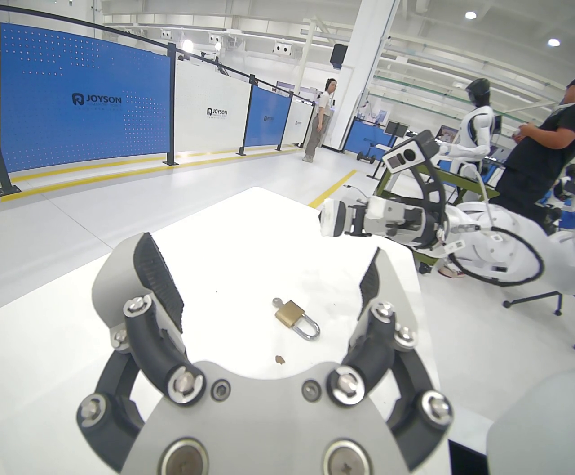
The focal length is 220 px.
Pixel x=64, y=99 — depth? A rough figure will do. -> About 5 ft
Say how far pixel x=211, y=187 is from pixel x=278, y=48. A rough figure will do. -> About 16 ft
nearer the camera? pixel x=274, y=77 or pixel x=477, y=98 -> Pixel x=477, y=98
What's the distance to pixel x=278, y=48 from the camera position? A rough figure will do. -> About 16 ft
Looking at this photo, what's the depth of pixel x=59, y=246? A rough figure will do. -> About 4 ft
What's the camera's distance to pixel x=461, y=68? A rough figure will do. -> About 13 ft
What's the distance to pixel x=211, y=187 from the camera position? A rough figure will do. -> About 8 ft
